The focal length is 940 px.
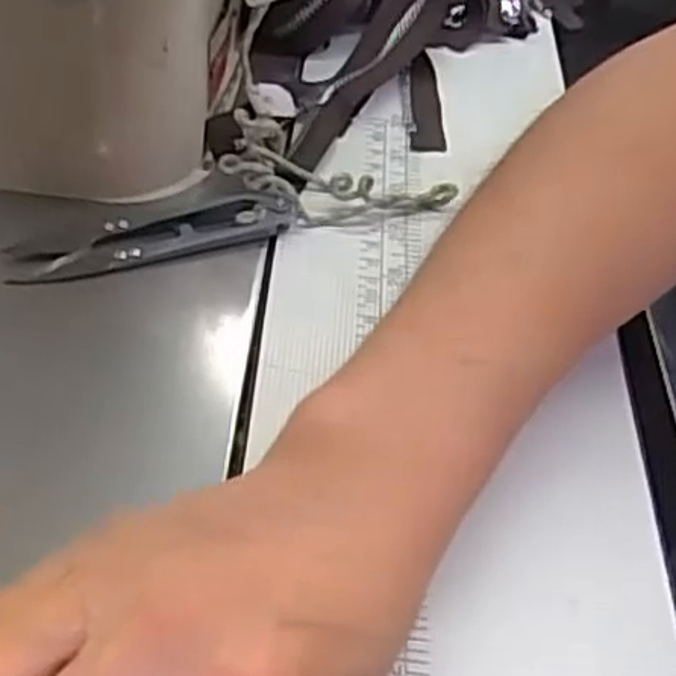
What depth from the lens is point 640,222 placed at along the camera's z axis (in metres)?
0.285

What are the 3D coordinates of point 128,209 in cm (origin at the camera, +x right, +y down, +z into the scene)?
(-7.7, -4.7, 34.4)

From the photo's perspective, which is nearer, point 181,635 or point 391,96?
point 181,635

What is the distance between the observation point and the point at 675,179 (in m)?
0.287

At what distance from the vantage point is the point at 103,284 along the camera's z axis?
320 millimetres

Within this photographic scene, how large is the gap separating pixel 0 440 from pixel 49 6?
142 millimetres

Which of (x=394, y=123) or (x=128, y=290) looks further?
(x=394, y=123)

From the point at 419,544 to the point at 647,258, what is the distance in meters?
0.123

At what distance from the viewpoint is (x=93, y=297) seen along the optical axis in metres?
0.318

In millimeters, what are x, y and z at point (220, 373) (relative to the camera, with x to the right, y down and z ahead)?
(-42, 13, 332)

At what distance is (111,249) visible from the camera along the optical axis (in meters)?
0.326

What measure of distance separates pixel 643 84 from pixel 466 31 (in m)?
0.166

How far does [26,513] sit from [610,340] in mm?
196

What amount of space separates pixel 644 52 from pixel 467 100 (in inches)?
4.25

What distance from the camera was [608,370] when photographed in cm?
30.0

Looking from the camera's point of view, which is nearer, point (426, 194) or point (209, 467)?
point (209, 467)

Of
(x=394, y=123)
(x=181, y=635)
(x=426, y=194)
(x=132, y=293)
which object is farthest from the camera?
(x=394, y=123)

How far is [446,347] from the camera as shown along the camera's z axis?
251 mm

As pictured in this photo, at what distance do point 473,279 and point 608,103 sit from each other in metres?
0.087

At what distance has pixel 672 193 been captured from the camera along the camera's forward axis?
0.288 m

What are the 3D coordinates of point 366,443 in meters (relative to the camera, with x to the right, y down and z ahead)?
(0.007, 0.026, 0.231)

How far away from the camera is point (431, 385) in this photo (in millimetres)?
243

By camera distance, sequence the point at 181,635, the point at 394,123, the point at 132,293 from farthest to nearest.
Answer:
1. the point at 394,123
2. the point at 132,293
3. the point at 181,635
